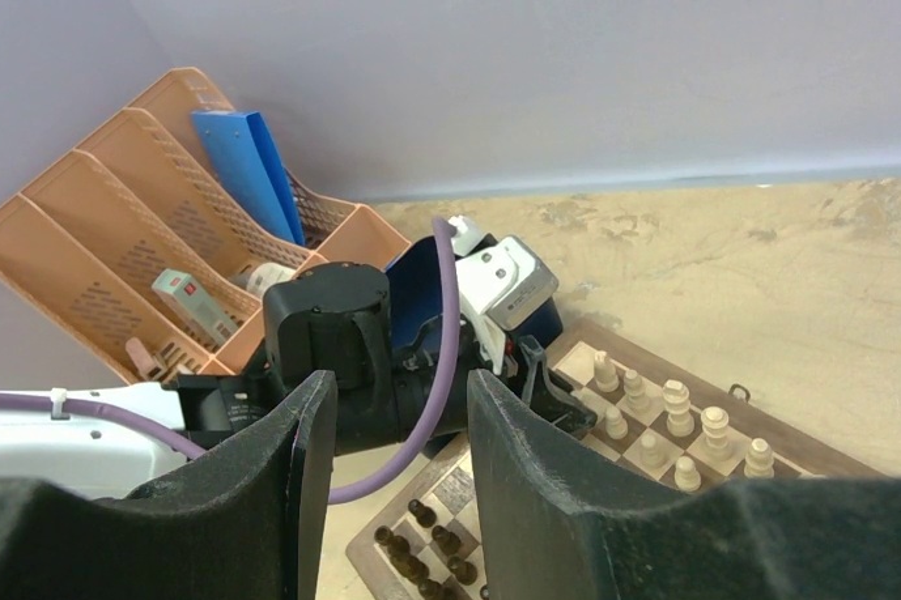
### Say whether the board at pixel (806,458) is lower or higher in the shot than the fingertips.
lower

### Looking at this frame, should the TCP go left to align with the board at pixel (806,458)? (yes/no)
no

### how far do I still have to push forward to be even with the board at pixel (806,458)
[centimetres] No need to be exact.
around 7 cm

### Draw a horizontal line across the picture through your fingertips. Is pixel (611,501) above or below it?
below

